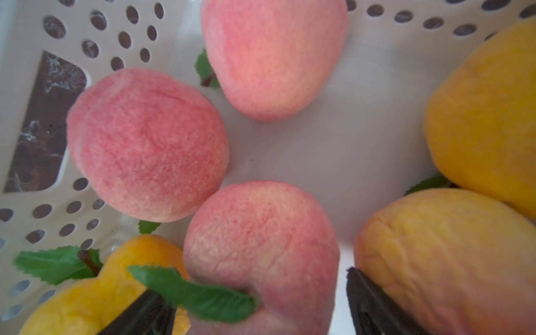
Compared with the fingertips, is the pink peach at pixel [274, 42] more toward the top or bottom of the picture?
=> Top.
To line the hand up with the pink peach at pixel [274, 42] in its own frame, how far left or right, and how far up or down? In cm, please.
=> Right by 0.4 cm; up by 9.6 cm.
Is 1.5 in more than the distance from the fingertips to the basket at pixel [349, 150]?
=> No.
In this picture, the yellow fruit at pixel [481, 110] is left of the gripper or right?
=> Right.
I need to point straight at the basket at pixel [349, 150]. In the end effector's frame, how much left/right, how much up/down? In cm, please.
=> Right by 5.5 cm; up by 4.4 cm.
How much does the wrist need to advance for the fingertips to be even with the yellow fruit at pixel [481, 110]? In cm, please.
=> 0.6 cm.
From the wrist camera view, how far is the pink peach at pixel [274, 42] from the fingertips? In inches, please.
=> 3.9 in.
